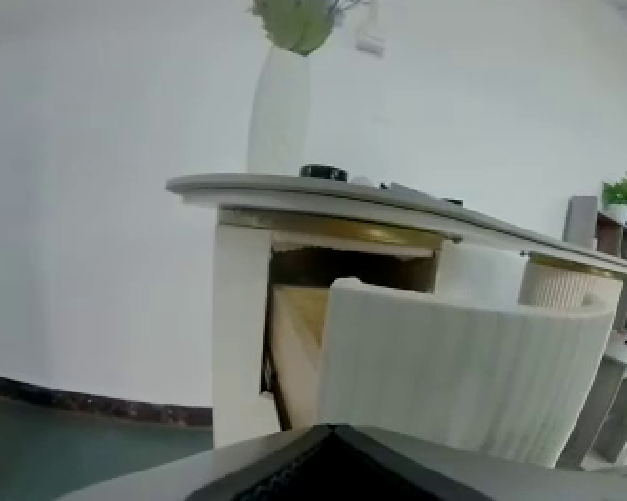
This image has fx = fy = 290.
**Roughly how far is the spot at pixel [170, 199] from the spot at pixel [151, 176] in the actual scene?
A) 3.4 centimetres B) 2.2 centimetres C) 5.4 centimetres D) 8.6 centimetres**
D

**What's the distance from my viewpoint to the spot at pixel [443, 164]?
A) 89.5 centimetres B) 161.7 centimetres C) 27.4 centimetres D) 49.5 centimetres**
A

**Need to know if the spot at pixel [172, 469] is further from the camera than the spot at pixel [140, 113].
A) Yes B) No**
B

